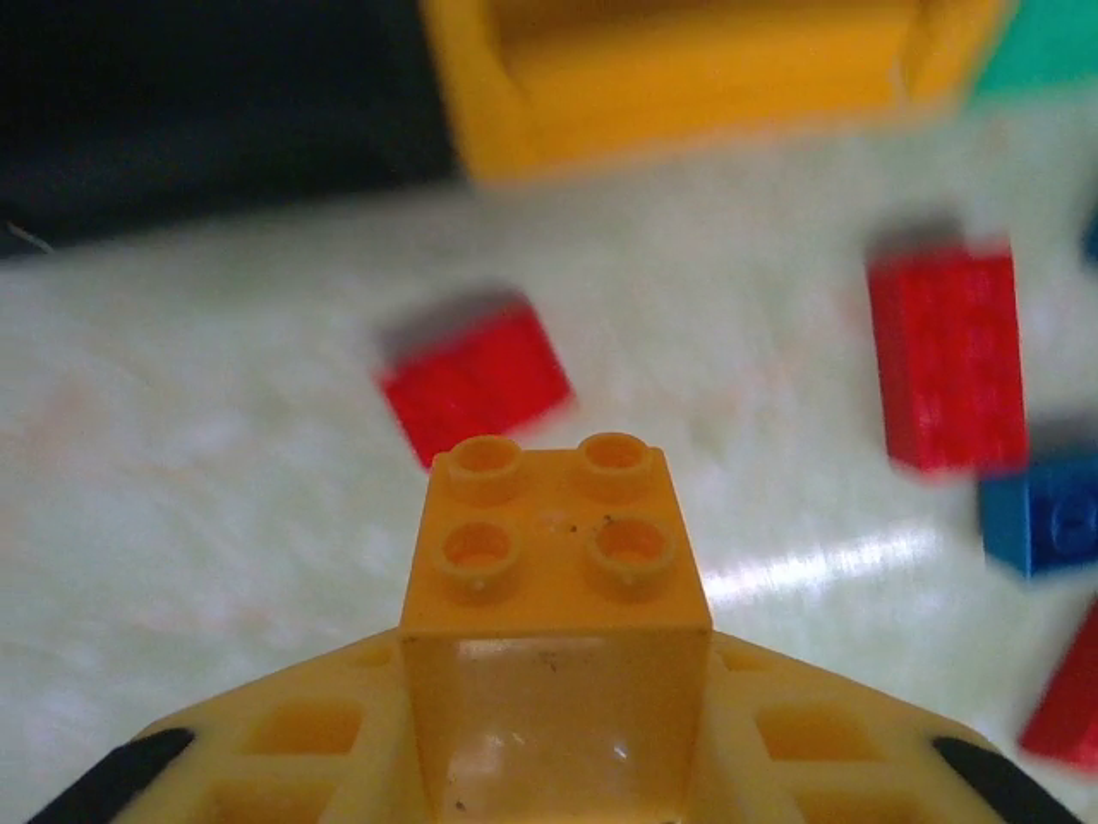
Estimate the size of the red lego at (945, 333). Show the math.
Physical span: about 6.2 cm
Endpoints: (938, 250), (957, 469)
Apparent span = sqrt((957 - 938)^2 + (469 - 250)^2) = 220 px
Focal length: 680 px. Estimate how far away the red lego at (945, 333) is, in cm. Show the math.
Distance = focal length * physical span / apparent span = 680 * 6.2 / 220 = 19.2 cm
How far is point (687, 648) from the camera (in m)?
0.072
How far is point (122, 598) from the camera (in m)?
0.212
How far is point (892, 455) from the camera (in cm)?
20.9
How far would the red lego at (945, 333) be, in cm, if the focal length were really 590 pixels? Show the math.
Distance = focal length * physical span / apparent span = 590 * 6.2 / 220 = 16.6 cm
